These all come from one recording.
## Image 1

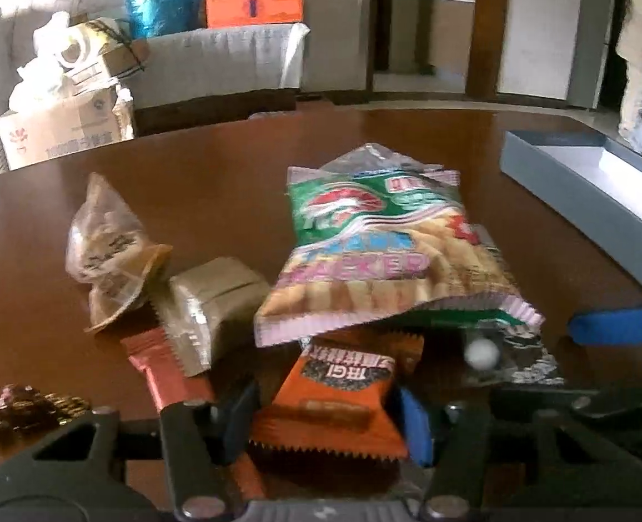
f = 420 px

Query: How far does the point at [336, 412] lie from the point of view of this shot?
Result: 0.129 meters
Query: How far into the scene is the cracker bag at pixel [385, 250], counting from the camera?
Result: 0.175 meters
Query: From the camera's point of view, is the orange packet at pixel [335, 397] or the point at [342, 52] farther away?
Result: The point at [342, 52]
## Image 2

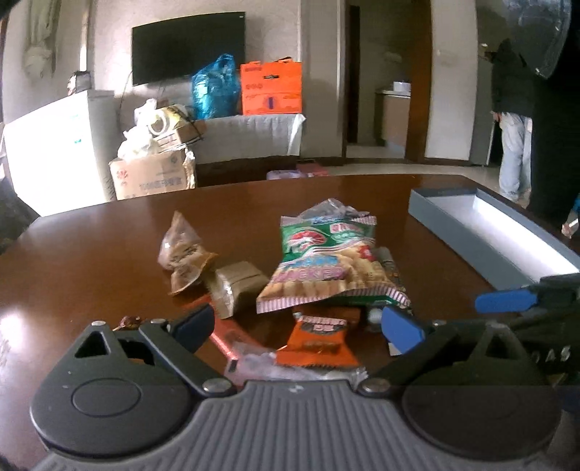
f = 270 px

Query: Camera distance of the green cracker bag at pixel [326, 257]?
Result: 0.224 meters
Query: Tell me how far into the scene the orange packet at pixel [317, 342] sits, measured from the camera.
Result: 0.188 meters
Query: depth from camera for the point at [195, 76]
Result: 1.632 meters
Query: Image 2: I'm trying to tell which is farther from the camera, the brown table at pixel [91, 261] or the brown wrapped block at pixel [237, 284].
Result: The brown table
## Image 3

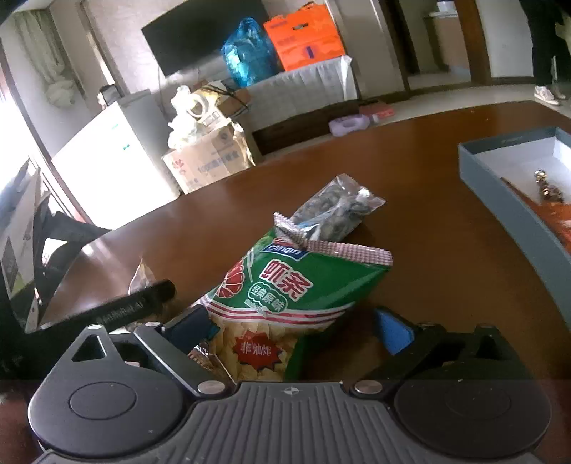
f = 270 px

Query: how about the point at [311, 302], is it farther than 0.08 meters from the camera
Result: Yes
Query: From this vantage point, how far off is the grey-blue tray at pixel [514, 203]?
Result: 0.142 meters
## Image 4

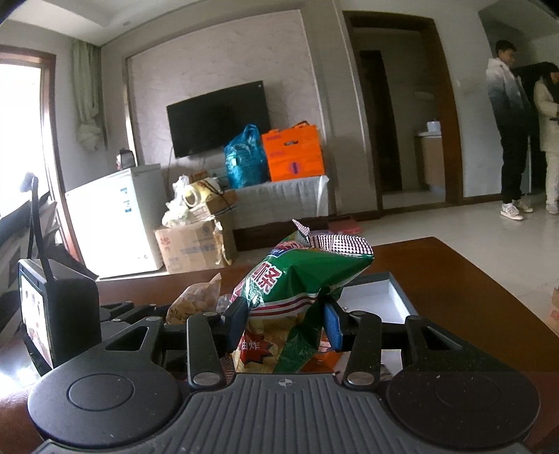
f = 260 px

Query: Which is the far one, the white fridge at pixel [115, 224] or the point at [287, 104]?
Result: The point at [287, 104]
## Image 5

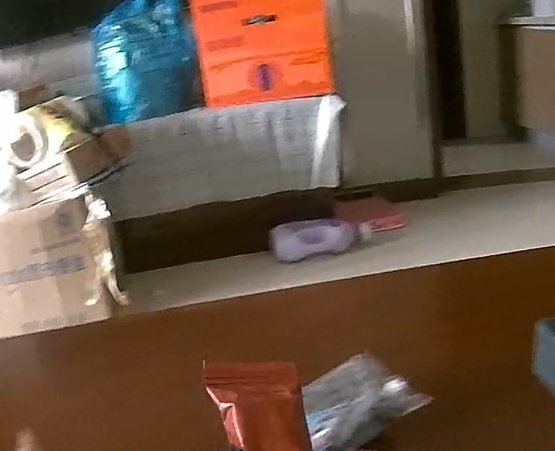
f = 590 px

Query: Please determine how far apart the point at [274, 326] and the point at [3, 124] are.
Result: 1.350 meters
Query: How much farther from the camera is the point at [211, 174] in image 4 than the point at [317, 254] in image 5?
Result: 0.414 meters
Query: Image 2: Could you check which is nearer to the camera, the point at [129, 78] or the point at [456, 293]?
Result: The point at [456, 293]
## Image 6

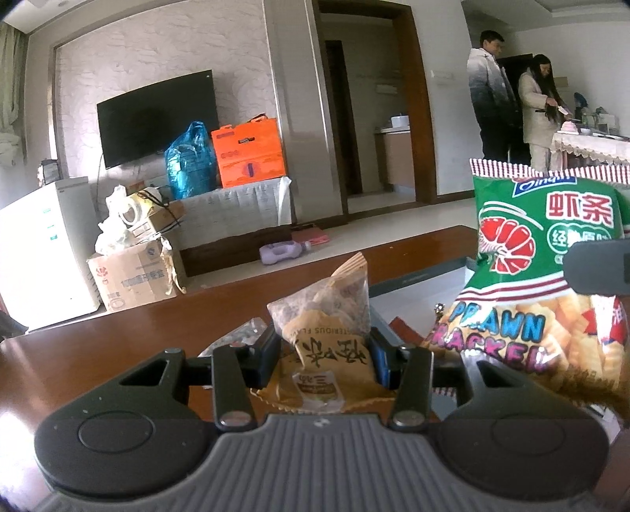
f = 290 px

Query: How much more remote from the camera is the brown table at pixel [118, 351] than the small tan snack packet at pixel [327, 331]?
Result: 0.223 meters
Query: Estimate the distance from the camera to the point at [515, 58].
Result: 2.581 meters
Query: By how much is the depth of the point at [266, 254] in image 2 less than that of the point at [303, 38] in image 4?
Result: 1.584 meters
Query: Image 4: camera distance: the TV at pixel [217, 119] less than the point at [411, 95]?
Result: Yes
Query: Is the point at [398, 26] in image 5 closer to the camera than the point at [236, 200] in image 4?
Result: No
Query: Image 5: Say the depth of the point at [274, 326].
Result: 0.520 meters
